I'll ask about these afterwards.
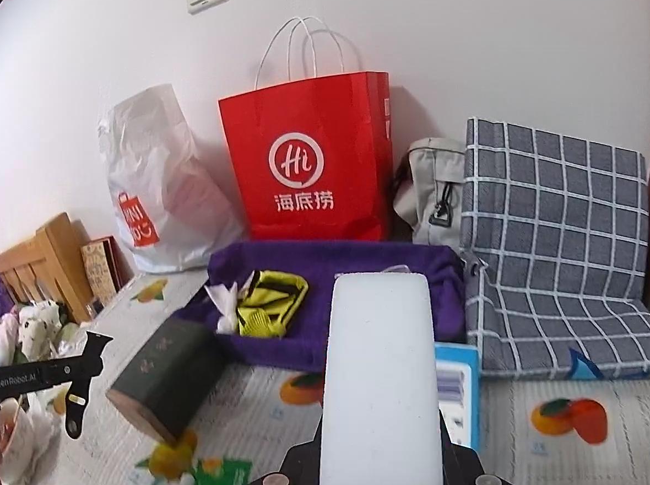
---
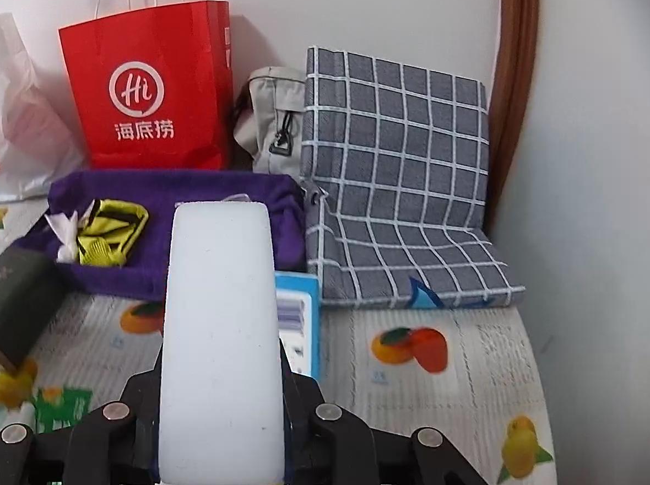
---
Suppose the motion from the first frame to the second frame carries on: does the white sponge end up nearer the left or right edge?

left

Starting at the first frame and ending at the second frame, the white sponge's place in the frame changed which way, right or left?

left

